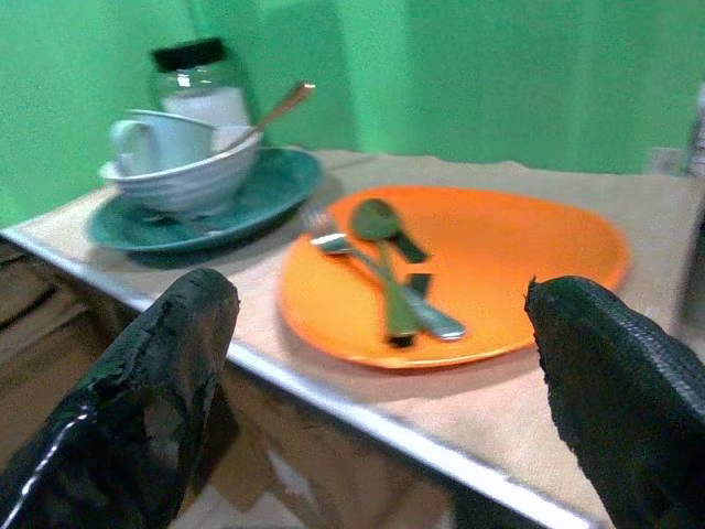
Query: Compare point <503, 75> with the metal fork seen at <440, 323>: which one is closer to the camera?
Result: the metal fork seen at <440, 323>
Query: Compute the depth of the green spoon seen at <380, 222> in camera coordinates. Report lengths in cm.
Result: 34.8 cm
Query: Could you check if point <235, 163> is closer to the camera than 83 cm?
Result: yep
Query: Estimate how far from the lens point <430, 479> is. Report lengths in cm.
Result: 18.5 cm
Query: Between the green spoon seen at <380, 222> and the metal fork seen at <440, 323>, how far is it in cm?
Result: 13.0 cm
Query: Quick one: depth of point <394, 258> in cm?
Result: 31.2 cm
